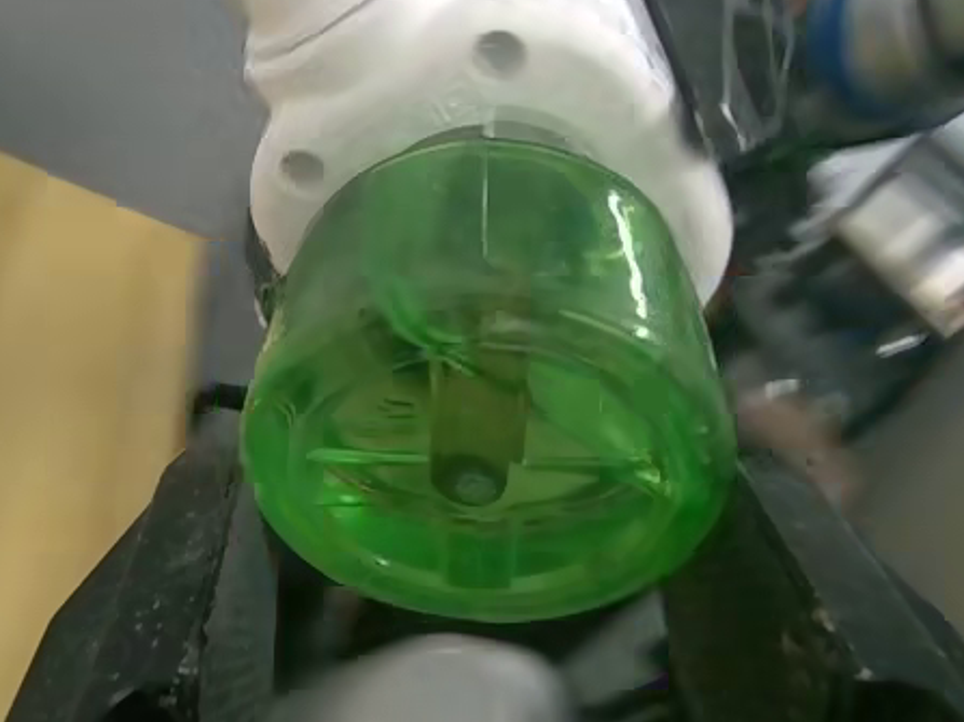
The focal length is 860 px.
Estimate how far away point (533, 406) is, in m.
0.070
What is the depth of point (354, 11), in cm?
9.3
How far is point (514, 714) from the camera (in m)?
0.337
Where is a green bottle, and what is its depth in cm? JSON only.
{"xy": [490, 432], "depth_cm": 7.2}
